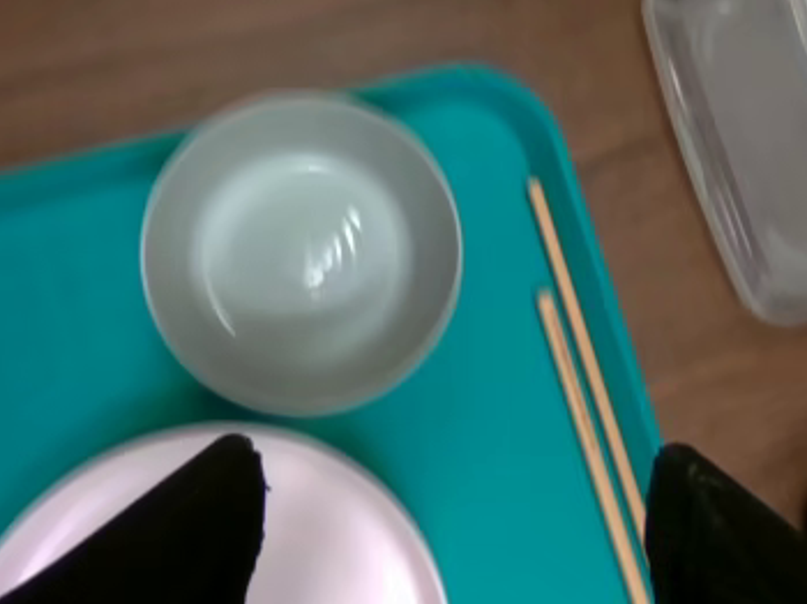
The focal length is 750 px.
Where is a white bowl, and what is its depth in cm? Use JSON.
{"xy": [300, 250], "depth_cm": 32.6}
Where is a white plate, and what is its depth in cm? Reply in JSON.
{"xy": [347, 565], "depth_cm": 30.7}
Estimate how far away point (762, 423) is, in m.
0.369
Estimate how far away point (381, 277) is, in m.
0.329
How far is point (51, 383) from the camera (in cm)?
30.2
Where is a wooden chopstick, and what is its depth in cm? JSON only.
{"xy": [545, 298], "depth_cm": 34.8}
